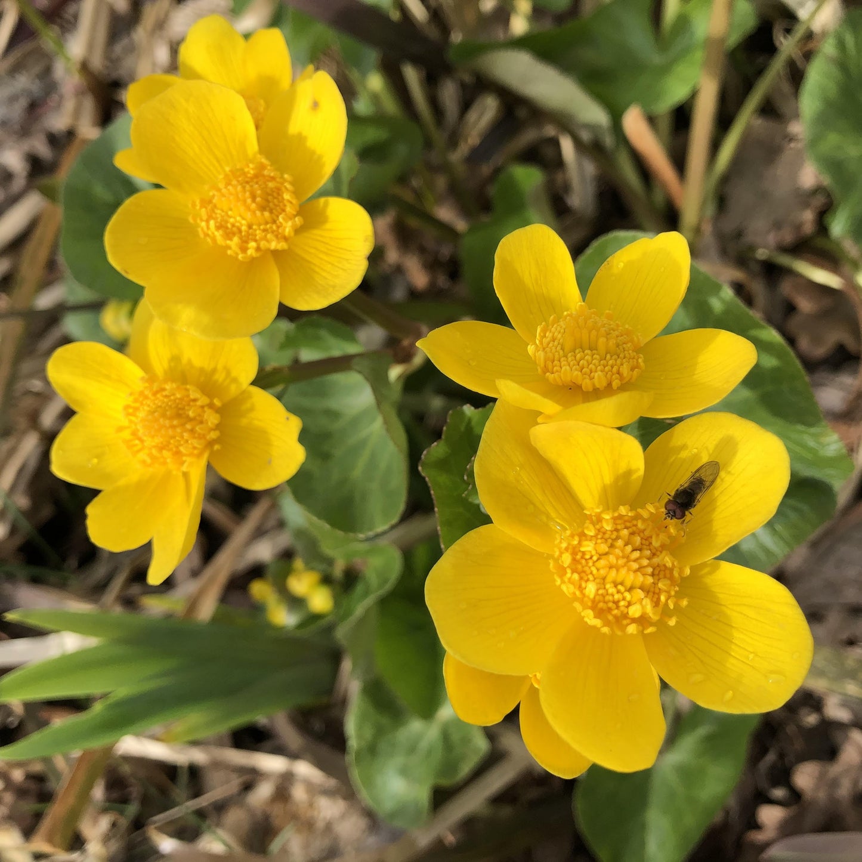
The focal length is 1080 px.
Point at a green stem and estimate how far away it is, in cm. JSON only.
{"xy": [311, 369], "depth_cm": 13.8}
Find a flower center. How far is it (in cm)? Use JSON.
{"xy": [621, 569], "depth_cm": 11.2}
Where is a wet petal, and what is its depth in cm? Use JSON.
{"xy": [734, 639], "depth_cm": 11.4}
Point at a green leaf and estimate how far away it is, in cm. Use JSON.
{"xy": [759, 404], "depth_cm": 14.3}
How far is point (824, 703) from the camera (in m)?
0.173
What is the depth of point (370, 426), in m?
0.161
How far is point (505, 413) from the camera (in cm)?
11.5
